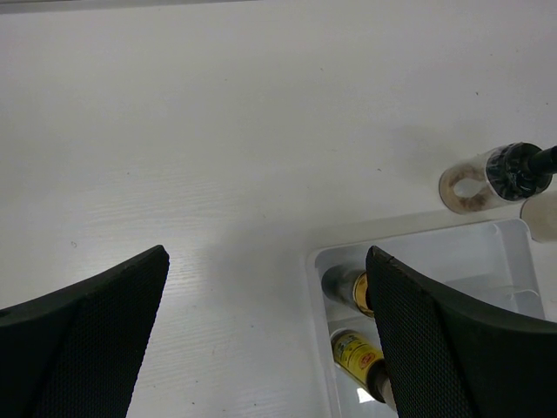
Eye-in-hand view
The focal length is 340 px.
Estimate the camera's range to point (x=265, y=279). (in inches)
Point (x=265, y=279) sits about 15.7 in away.
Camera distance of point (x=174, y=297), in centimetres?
Estimated at 38.2 cm.
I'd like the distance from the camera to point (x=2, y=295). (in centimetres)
Roughly 35.9 cm from the viewpoint.
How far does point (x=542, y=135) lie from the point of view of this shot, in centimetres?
Looks like 47.3 cm.
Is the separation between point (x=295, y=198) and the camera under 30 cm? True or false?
False.
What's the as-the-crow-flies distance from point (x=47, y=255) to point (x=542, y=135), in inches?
Somewhere around 25.6 in.
